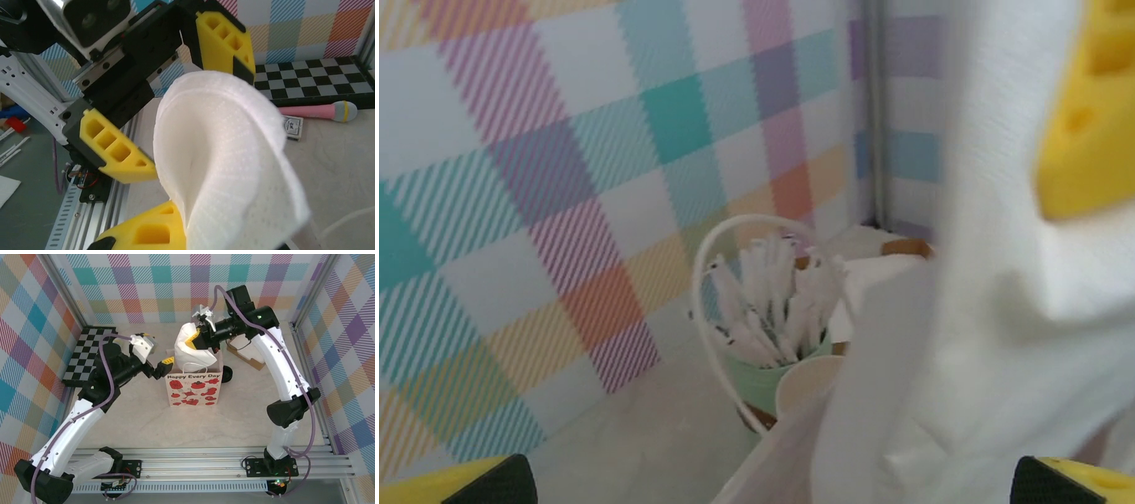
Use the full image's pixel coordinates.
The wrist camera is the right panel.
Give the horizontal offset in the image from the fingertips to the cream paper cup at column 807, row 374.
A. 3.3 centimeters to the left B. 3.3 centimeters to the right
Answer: B
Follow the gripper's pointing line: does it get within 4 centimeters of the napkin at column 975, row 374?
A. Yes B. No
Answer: B
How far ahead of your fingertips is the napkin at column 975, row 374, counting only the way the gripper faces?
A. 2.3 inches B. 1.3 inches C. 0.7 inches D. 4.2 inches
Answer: B
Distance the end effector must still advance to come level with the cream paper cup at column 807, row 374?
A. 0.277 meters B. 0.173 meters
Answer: A
